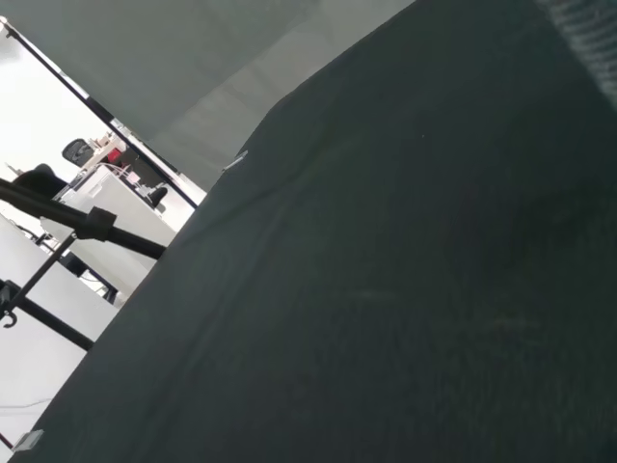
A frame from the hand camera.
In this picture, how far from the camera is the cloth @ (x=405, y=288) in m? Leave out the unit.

0.280

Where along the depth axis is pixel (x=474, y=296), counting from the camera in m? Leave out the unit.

0.240

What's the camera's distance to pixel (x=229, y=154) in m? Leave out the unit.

2.251

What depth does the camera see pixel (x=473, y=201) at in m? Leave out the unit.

0.294

